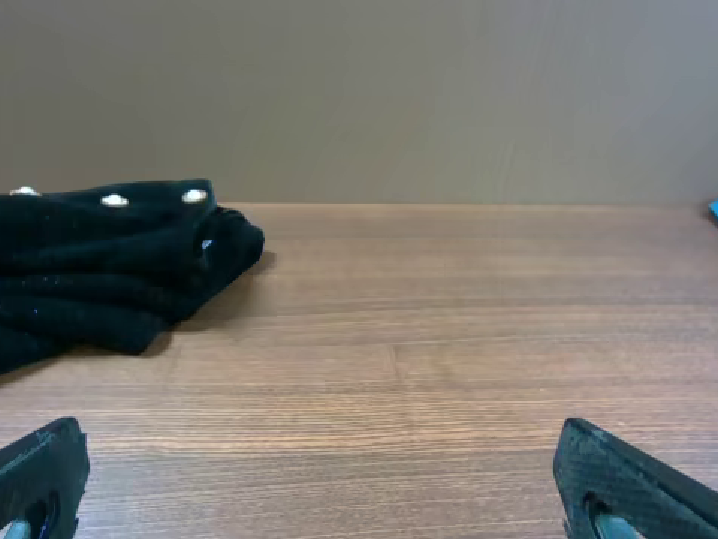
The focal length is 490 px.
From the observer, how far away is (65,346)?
0.347 meters

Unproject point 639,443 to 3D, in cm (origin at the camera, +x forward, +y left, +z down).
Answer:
(31.9, -17.8, 11.1)

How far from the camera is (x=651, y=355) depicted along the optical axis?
15.64 inches

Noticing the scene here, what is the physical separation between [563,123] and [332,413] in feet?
1.561

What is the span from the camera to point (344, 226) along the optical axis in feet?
1.839

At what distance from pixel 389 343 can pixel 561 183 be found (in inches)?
15.47

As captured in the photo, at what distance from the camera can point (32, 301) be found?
13.26 inches

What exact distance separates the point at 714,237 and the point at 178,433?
2.076ft

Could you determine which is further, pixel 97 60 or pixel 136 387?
pixel 97 60

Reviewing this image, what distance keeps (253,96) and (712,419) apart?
50.9cm

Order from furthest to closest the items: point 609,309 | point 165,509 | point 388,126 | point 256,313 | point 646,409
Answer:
point 388,126 > point 609,309 > point 256,313 > point 646,409 > point 165,509

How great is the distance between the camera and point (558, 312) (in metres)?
0.442

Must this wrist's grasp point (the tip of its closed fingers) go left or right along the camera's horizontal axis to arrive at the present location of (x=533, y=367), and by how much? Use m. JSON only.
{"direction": "right", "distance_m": 0.138}

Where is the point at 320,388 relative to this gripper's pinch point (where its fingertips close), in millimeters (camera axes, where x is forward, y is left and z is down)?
(243, 20, 49)

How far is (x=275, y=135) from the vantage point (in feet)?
1.870

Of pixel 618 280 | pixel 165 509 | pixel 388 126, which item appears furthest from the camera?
pixel 388 126

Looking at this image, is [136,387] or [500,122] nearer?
[136,387]

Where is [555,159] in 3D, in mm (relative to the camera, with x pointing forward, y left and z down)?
(629, -247, -139)

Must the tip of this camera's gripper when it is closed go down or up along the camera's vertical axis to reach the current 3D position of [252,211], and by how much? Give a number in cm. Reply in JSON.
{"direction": "up", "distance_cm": 10.4}

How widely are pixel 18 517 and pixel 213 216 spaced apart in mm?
379

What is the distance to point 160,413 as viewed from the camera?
0.306 meters

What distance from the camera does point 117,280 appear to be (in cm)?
35.5

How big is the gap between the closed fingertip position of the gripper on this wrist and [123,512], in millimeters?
215

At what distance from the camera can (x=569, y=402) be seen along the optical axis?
347 millimetres

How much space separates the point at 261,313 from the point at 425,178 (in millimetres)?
311

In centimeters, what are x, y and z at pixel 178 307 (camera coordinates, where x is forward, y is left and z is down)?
(37.7, 14.3, 3.0)

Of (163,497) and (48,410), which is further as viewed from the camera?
(48,410)
